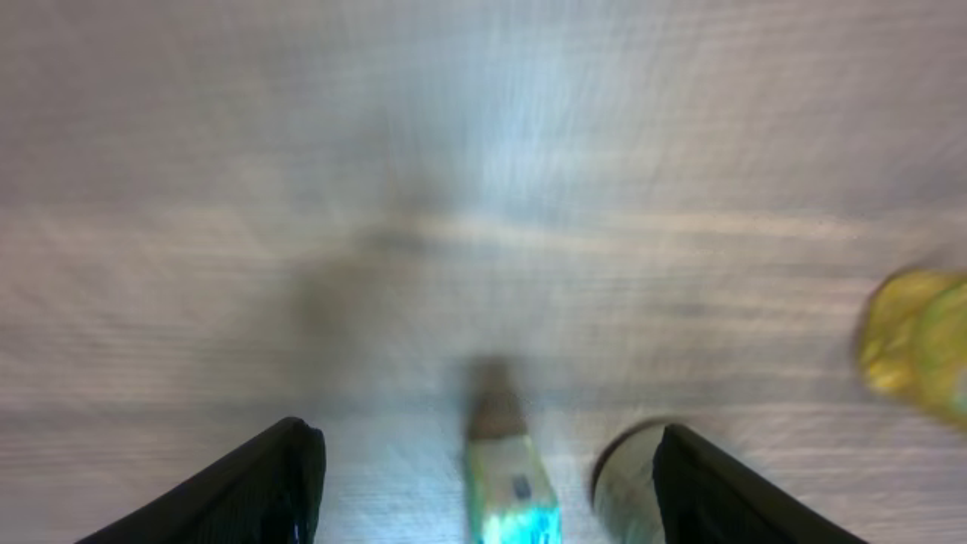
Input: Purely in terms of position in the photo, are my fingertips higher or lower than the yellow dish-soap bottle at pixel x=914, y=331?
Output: lower
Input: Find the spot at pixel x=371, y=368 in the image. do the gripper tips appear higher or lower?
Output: lower
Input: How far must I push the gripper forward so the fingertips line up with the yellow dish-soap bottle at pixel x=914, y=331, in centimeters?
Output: roughly 9.7 cm
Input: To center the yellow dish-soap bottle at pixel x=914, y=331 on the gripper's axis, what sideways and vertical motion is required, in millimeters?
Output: 176 mm right and 37 mm down
